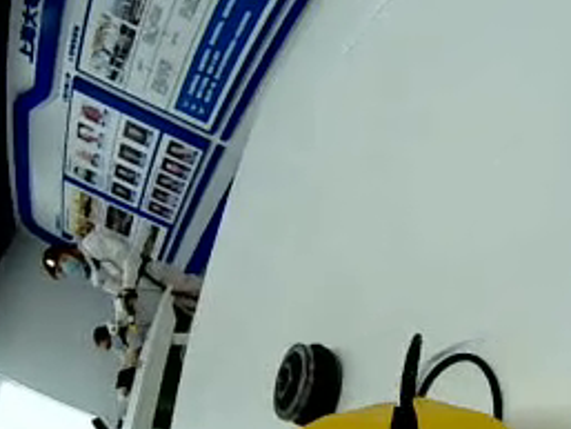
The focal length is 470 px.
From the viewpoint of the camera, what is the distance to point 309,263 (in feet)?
1.067

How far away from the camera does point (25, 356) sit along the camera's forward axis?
363.0 cm

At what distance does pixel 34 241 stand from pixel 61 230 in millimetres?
461

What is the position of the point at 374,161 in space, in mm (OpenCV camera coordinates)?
(55, -33, 286)

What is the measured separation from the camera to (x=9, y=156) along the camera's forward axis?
3.422 meters

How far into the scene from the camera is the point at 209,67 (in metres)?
2.606

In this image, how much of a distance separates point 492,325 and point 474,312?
0.011m

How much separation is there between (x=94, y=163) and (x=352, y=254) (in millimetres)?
3438

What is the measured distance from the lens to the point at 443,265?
0.171 metres

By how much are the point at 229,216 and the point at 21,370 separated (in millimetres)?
3809

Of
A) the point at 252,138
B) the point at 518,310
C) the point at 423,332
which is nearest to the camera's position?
the point at 518,310

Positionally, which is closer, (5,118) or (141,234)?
(5,118)

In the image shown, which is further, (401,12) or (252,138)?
(252,138)

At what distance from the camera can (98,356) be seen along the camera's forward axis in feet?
12.737

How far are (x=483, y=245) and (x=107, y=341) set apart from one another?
12.021 feet

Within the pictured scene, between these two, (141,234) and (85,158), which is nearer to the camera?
(85,158)

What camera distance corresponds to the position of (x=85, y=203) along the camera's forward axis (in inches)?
145.50

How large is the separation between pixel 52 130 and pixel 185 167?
3.569 ft

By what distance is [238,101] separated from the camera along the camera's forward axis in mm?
2758

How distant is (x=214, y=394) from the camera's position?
18.47 inches

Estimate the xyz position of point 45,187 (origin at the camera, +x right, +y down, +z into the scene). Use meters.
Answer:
(-2.076, -0.183, 3.637)

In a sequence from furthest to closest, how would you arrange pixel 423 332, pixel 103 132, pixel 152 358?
1. pixel 103 132
2. pixel 152 358
3. pixel 423 332

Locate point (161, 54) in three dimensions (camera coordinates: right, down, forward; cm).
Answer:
(-76.2, -89.8, 256.9)
